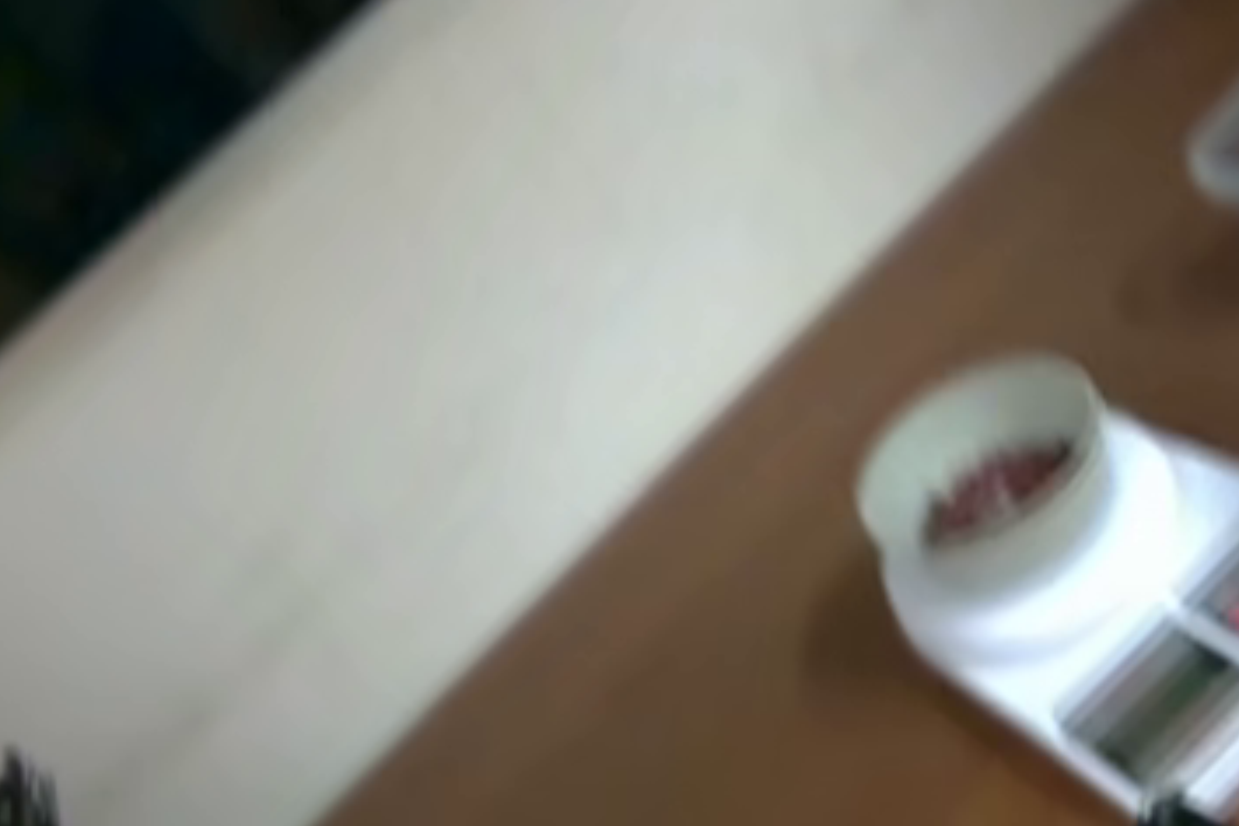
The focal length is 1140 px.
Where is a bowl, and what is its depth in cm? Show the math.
Position in the image: (1020, 400)
Opposite edges: (872, 539), (1101, 425)
Size in the image = √((1101 − 872)² + (539 − 425)²) = 256 px
Physical size ≈ 11.6 cm
Depth = focal length × physical size / size in the image = 1140 × 11.6 / 256 = 51.7 cm
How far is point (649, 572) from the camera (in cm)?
79.8
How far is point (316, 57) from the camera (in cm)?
78.9
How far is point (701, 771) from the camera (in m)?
0.620
